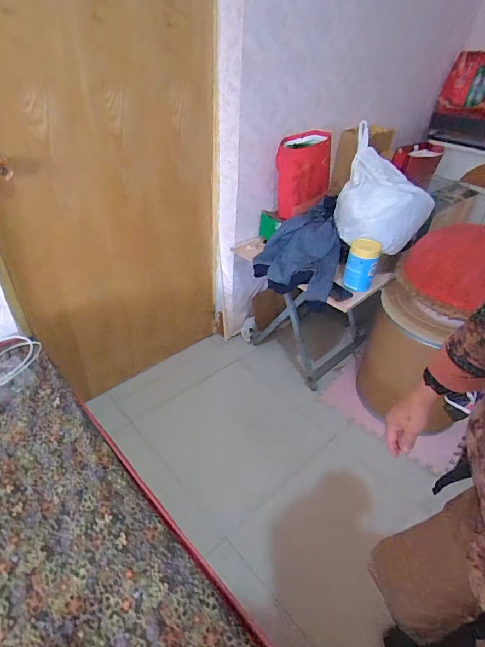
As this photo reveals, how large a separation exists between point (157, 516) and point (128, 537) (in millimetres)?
63

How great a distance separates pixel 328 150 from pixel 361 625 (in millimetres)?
1632

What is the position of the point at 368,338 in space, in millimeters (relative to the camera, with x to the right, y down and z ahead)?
(658, 79, 1974)

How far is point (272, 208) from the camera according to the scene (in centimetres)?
166.2

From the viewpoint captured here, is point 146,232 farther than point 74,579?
Yes

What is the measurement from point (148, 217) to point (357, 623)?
1.538 metres

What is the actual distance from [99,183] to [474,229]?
1290 millimetres

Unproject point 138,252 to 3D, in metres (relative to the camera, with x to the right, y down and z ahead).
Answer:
(-0.439, -0.298, 1.586)

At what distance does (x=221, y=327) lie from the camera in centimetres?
198.1

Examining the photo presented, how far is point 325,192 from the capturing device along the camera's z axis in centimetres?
171.0

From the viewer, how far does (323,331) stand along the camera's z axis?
191.9 cm

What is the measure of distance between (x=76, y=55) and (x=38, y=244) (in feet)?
1.986

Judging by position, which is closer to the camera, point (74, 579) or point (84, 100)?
point (74, 579)

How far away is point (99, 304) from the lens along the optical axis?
1.611 metres

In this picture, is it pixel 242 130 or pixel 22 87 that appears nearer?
pixel 22 87

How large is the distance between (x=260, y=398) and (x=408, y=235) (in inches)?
36.68

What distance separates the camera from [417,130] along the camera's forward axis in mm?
2359

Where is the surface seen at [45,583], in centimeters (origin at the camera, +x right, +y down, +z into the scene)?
(-35.5, 46.8, 67.9)

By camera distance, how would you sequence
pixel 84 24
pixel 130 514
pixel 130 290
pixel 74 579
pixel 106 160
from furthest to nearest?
pixel 130 290 > pixel 106 160 > pixel 84 24 > pixel 130 514 > pixel 74 579

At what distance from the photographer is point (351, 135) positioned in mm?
1868

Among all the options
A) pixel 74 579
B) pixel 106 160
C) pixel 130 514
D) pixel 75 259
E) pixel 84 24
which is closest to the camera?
pixel 74 579

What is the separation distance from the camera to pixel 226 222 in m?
1.645

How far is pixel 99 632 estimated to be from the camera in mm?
628
